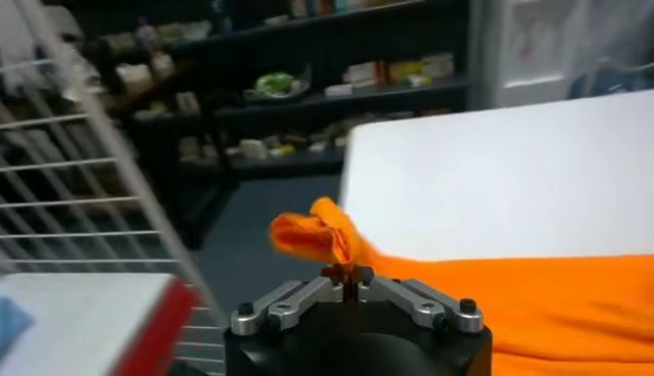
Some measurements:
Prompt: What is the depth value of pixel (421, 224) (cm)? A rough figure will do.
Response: 39cm

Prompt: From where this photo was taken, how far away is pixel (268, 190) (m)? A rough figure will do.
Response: 2.00m

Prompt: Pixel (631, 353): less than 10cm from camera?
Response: no

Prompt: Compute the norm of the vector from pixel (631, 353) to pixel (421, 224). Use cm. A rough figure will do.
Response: 20cm

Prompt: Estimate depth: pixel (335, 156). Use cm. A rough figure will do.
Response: 190cm

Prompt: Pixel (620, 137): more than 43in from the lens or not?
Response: no

